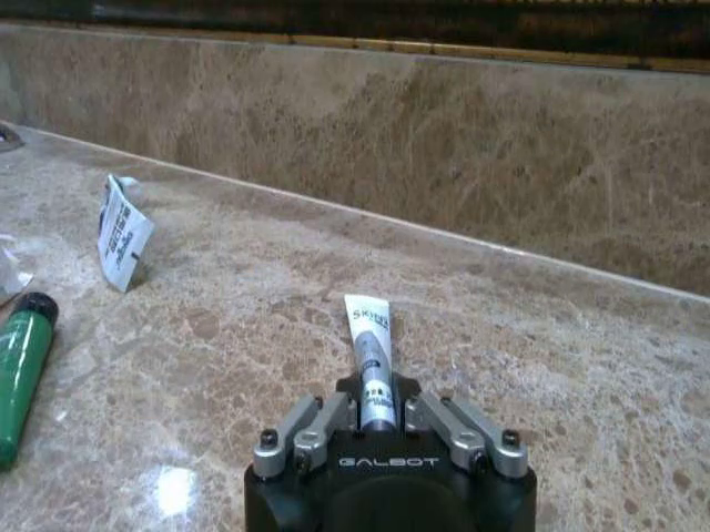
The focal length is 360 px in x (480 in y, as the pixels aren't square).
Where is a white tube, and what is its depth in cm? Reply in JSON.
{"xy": [368, 313], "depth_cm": 25.2}
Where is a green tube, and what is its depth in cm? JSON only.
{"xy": [26, 333], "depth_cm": 22.8}
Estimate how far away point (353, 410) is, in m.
0.17
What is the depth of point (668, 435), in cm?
20.1
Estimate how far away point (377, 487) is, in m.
0.11
